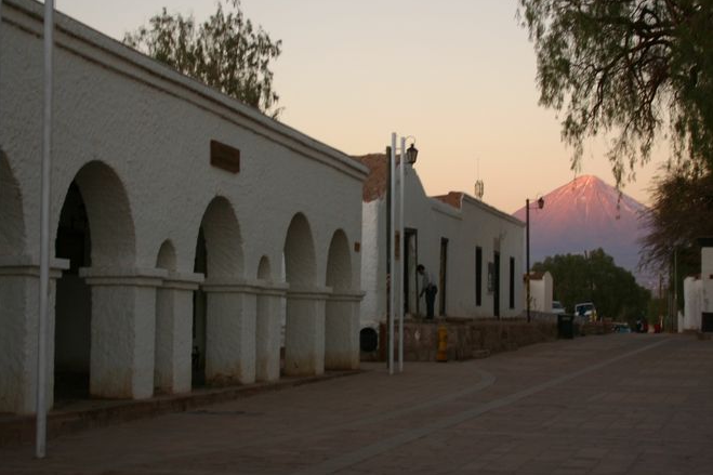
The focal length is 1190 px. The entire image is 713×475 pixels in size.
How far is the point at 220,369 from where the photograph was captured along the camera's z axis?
17.4 meters

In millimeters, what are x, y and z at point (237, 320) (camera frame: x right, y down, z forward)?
(-1736, 1215, 17355)

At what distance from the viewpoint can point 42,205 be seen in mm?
9859

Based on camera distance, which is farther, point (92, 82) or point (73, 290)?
point (73, 290)

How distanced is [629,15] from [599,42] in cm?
95

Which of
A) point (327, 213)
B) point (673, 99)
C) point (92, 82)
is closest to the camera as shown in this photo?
point (92, 82)

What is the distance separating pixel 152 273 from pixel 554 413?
16.9ft

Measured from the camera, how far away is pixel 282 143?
62.5 ft

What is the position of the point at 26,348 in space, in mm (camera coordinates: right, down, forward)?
(-3291, 1111, 11875)

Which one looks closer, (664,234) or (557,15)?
(557,15)

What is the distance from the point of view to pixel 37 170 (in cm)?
1193

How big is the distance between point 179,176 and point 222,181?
148 cm

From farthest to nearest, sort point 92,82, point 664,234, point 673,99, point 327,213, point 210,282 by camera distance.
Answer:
point 664,234 → point 673,99 → point 327,213 → point 210,282 → point 92,82

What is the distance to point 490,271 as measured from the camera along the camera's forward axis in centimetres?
4059

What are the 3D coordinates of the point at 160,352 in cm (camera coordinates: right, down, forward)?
(-251, 147, 1528)

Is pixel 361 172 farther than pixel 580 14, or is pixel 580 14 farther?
pixel 580 14

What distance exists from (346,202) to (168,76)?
829 centimetres

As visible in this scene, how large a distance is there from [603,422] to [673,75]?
1353 centimetres

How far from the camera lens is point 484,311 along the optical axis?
3962cm

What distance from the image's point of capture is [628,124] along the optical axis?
2906 cm

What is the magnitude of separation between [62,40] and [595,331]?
42.4 m

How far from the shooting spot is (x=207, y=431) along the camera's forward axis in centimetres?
1262

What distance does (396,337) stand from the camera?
89.5ft
